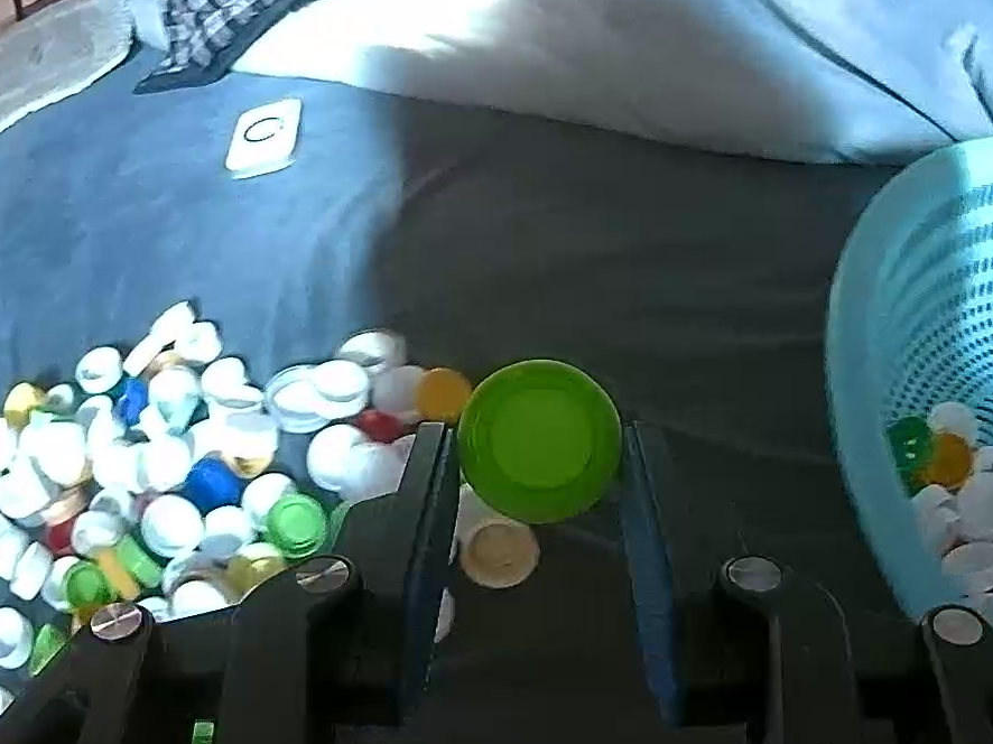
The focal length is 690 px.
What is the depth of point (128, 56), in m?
0.77
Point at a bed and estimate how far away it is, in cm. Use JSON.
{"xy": [104, 210], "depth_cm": 52.9}
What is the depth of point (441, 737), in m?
0.23
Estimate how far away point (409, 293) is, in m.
0.43
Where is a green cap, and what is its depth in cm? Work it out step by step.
Location: (538, 456)
Edge pixels: (457, 443), (621, 443)
Size in the image = 621 - 457 = 164 px
True size ≈ 2.8 cm
Depth = focal length × true size / size in the image = 690 × 2.8 / 164 = 11.8 cm
